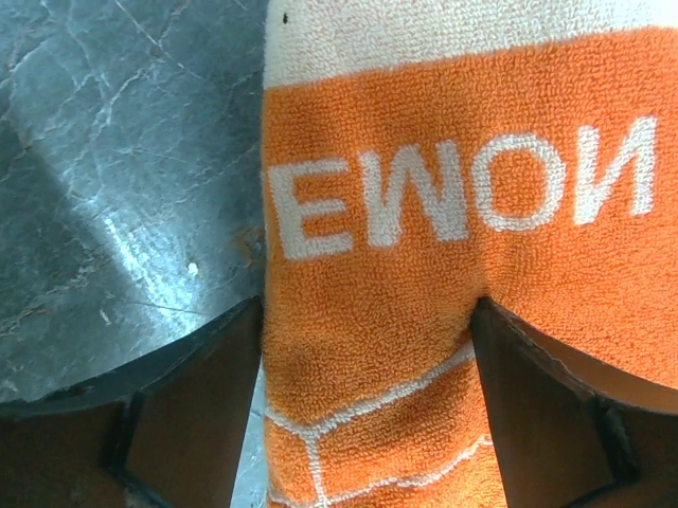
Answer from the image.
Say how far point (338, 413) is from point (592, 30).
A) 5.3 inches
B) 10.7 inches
A)
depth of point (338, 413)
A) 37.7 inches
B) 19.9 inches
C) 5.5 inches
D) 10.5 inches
C)
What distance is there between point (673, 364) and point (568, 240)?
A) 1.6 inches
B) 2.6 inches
B)
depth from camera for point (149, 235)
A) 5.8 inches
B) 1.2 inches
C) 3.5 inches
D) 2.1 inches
A)
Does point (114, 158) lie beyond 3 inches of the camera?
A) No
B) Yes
B)
